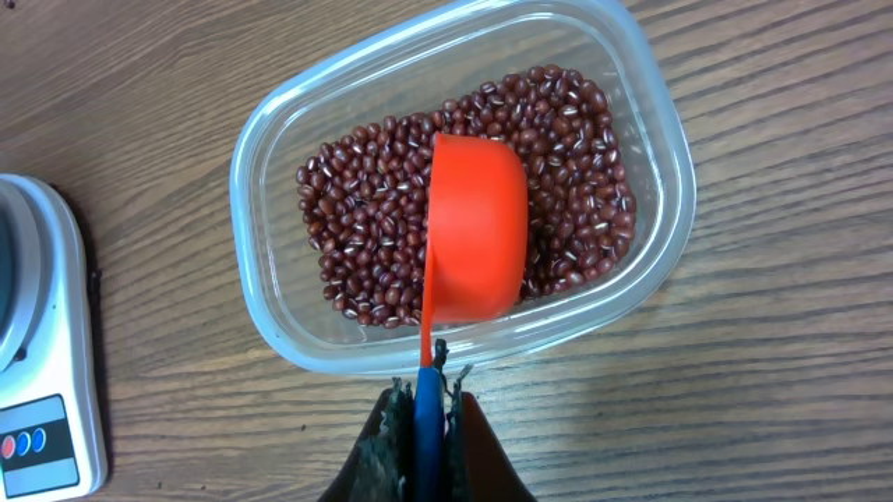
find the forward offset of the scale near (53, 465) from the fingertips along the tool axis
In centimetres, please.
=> Something like 12.1 centimetres.
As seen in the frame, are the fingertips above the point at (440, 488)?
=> Yep.
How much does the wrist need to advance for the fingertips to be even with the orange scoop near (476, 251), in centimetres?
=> 4.1 centimetres ahead.
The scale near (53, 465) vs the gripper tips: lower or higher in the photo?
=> In the photo, the scale near (53, 465) appears lower than the gripper tips.
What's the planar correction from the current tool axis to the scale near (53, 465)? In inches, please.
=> Move the gripper 9.4 inches left and 6.4 inches down.
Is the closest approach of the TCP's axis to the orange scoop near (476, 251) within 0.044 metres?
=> Yep
